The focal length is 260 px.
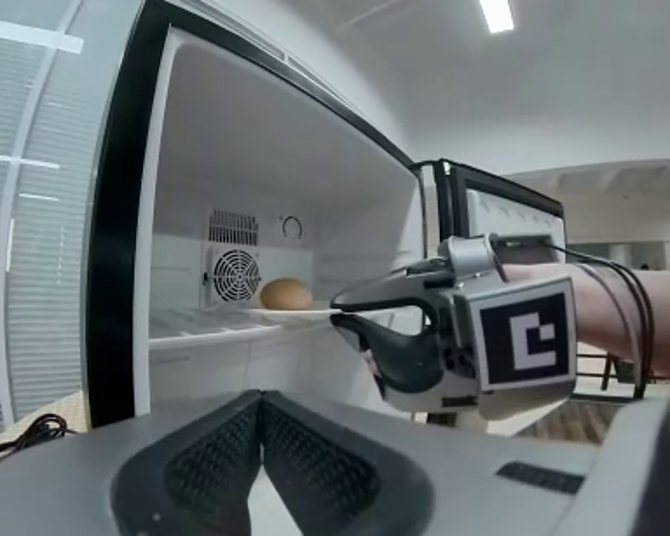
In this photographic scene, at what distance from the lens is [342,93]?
6.077 ft

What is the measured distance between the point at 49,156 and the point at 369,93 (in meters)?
2.451

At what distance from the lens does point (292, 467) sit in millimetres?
85

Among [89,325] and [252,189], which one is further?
[252,189]

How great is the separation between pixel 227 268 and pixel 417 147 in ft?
10.208

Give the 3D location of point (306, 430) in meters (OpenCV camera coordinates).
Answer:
(-0.007, 0.054, 0.080)

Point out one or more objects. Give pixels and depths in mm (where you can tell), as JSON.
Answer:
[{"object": "black cable", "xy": [21, 439]}, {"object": "egg", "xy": [287, 294], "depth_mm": 285}]

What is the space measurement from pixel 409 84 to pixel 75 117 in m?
3.379

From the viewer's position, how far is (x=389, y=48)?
7.686 ft

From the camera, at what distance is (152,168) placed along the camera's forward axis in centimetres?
10.7

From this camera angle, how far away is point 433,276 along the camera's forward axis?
0.708 feet

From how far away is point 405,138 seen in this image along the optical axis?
2821 mm

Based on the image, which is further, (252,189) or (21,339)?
(21,339)

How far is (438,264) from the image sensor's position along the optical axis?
224mm

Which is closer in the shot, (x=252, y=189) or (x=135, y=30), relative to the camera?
(x=135, y=30)

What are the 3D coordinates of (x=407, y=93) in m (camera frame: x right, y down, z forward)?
(0.958, -2.024, 2.898)

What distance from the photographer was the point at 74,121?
50.9cm

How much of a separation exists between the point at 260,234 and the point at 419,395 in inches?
13.11
